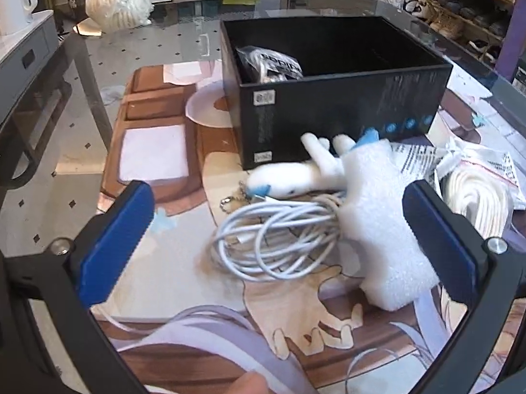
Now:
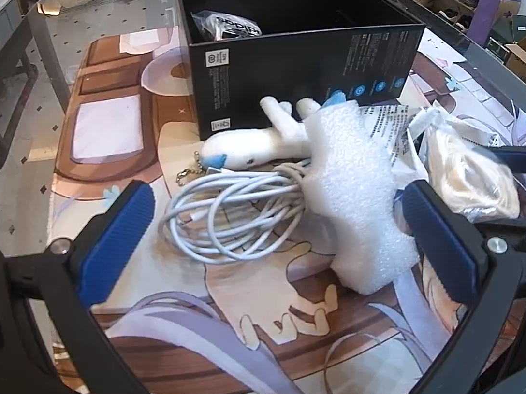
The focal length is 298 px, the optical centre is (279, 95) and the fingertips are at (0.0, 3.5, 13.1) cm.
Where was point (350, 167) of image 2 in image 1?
[381, 198]
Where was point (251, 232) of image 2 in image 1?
[288, 255]
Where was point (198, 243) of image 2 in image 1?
[241, 262]
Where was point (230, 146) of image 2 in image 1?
[274, 177]
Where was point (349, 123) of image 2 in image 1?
[381, 159]
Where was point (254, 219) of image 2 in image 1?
[292, 244]
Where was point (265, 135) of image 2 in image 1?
[305, 169]
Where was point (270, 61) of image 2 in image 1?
[311, 100]
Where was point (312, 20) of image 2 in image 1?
[347, 60]
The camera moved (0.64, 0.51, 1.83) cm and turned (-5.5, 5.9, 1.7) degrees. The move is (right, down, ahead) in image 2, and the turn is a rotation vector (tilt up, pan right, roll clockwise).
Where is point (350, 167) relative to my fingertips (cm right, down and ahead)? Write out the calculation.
In image 1: (381, 198)
Lens distortion: too large to triangulate
Estimated depth ≈ 12.6 cm
Right of the camera ≈ 3.1 cm
Down from the camera ≈ 3.2 cm
From the fingertips = (right, down, depth) − fingertips = (3.1, 3.2, 12.6) − (0.0, 3.5, 13.1) = (3.1, -0.3, -0.5) cm
Would closing now pinch that exact spot? maybe
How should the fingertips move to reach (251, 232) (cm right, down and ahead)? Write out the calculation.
In image 1: (288, 255)
Lens distortion: too large to triangulate
Estimated depth ≈ 13.3 cm
Right of the camera ≈ -1.4 cm
Down from the camera ≈ 6.7 cm
From the fingertips = (right, down, depth) − fingertips = (-1.4, 6.7, 13.3) − (0.0, 3.5, 13.1) = (-1.4, 3.2, 0.2) cm
Would closing now pinch that exact spot? no
